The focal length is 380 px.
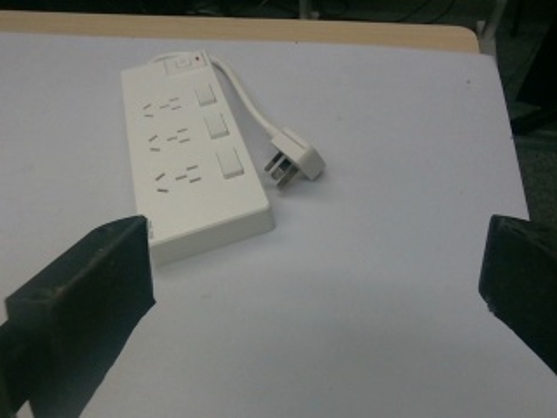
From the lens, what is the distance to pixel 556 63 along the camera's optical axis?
1.079 m

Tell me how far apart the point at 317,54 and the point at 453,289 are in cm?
27.4

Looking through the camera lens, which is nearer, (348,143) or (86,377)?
(86,377)

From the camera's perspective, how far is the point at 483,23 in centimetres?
153.2

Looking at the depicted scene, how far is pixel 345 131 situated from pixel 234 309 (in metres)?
0.174

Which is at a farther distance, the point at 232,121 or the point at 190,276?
the point at 232,121

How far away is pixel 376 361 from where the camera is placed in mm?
202

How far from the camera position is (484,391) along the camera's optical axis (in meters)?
0.189

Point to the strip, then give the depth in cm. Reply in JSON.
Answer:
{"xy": [194, 166], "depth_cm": 27.3}

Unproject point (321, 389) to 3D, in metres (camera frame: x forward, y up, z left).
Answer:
(0.195, -0.094, -0.022)

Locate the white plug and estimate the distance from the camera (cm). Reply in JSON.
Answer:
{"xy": [295, 161], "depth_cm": 25.9}

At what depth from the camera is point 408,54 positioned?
37.9cm

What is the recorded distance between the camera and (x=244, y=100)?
32.4cm

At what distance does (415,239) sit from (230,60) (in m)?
0.272

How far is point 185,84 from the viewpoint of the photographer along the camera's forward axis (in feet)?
1.105

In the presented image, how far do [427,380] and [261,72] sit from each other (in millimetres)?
307

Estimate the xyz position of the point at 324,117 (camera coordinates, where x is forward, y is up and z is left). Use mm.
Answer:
(329, 80, -40)

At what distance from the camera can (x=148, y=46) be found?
437 millimetres
